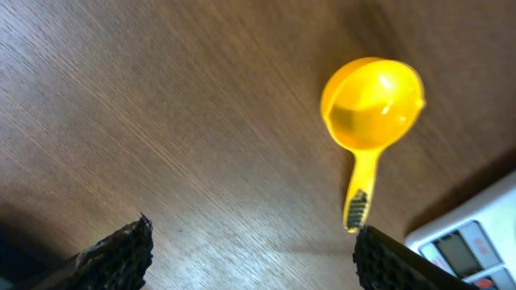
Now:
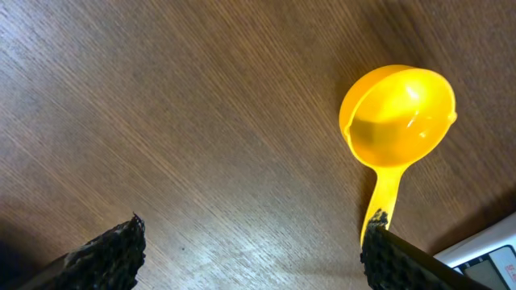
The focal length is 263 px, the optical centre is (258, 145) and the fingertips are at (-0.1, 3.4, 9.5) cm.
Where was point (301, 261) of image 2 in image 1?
[290, 241]
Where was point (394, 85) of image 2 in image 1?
[368, 76]
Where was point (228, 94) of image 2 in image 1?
[220, 86]
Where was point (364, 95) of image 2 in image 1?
[340, 84]
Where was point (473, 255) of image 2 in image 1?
[445, 231]
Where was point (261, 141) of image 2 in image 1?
[251, 129]
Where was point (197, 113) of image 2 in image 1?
[192, 103]
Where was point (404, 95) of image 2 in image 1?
[377, 84]
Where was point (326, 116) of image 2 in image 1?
[310, 105]
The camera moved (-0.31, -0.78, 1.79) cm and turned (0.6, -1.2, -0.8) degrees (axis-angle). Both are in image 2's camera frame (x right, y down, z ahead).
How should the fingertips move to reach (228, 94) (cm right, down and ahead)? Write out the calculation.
Same point in image 1: (220, 86)
Lens distortion: small
Without the rotation = (220, 86) rotated by (-0.6, 1.2, 0.8) degrees = (226, 89)
Parallax in y = 89 - 94 = -5 px, too small to triangulate
Estimated depth ~ 17.6 cm
Right of the camera = (x - centre x) * depth / focal length = (228 - 258) * 17.6 / 263 = -2.0 cm
Down from the camera = (y - centre y) * depth / focal length = (94 - 145) * 17.6 / 263 = -3.4 cm
Offset = (right, down, depth) - fingertips = (-2.0, -3.4, 17.6) - (-0.1, 3.4, 9.5) = (-1.9, -6.8, 8.1) cm
Would the fingertips close on that exact spot? no
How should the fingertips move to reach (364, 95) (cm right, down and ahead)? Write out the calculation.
Same point in image 1: (340, 84)
Lens distortion: small
Without the rotation = (340, 84) rotated by (-0.6, 1.2, 0.8) degrees = (347, 88)
Parallax in x = 347 - 364 = -17 px
Pixels from centre = 347 - 258 = 89 px
Depth = (focal length * move right - pixels from centre * move ahead) / parallax = (263 * (-0.31) - 89 * 1.79) / (-17) = (-81.53 - 159.31) / (-17) = -240.84 / (-17) = 14.2 cm
Right of the camera = (x - centre x) * depth / focal length = (364 - 258) * 14.2 / 263 = 5.7 cm
Down from the camera = (y - centre y) * depth / focal length = (95 - 145) * 14.2 / 263 = -2.7 cm
Offset = (right, down, depth) - fingertips = (5.7, -2.7, 14.2) - (-0.1, 3.4, 9.5) = (5.8, -6.1, 4.7) cm
Would the fingertips close on that exact spot? no
